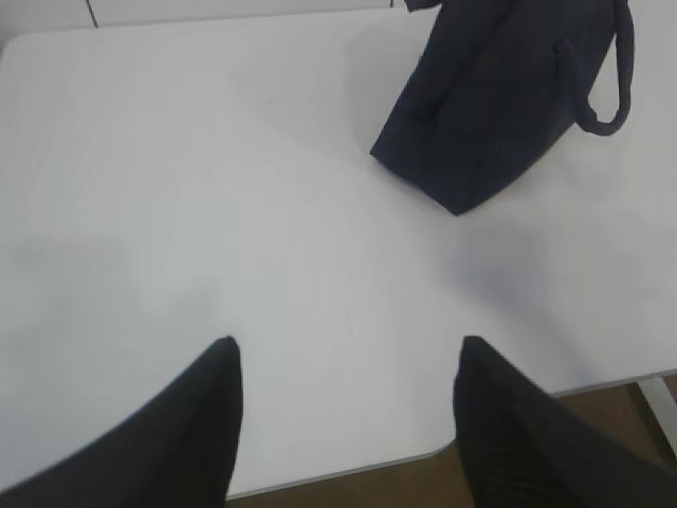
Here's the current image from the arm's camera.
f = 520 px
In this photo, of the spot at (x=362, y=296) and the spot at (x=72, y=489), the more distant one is the spot at (x=362, y=296).
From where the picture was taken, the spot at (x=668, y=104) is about 66.2cm away.
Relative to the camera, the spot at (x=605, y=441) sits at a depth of 7.7cm.
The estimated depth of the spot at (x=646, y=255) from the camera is 52.7cm.
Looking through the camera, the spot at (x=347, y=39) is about 72.4cm away.
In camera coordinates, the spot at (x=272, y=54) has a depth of 69.8cm.
